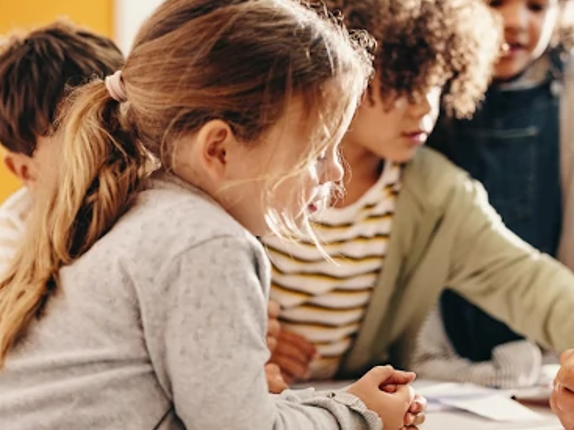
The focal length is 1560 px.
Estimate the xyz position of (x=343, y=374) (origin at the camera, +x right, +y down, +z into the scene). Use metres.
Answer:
(0.07, 0.19, 1.87)

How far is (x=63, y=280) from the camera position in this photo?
1.16 metres

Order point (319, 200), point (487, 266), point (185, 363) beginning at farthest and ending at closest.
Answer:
point (487, 266)
point (319, 200)
point (185, 363)

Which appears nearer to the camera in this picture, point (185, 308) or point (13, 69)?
point (185, 308)

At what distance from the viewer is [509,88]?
2207mm

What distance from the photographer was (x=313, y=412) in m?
1.19

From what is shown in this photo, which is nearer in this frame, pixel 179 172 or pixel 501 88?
pixel 179 172

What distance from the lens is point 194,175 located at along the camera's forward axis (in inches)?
48.3

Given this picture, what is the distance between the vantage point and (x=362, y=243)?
1.82 meters

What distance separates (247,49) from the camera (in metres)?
1.18

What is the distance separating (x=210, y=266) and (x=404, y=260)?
787 mm

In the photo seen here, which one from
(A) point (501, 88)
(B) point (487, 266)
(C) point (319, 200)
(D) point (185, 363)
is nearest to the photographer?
(D) point (185, 363)

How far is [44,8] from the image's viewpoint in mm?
5948

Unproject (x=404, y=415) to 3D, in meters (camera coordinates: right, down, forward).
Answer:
(0.09, 0.16, 1.26)

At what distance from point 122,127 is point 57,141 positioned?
66 millimetres

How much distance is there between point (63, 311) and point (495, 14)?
0.99m

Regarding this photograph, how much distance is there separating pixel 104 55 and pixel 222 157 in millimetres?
690

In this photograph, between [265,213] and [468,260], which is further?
[468,260]

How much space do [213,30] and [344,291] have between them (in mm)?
692

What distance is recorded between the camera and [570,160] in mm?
2229

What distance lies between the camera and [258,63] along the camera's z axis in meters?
1.18

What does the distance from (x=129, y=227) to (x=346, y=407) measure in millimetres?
229

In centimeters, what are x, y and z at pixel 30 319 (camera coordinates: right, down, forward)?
(-19, 8, 116)
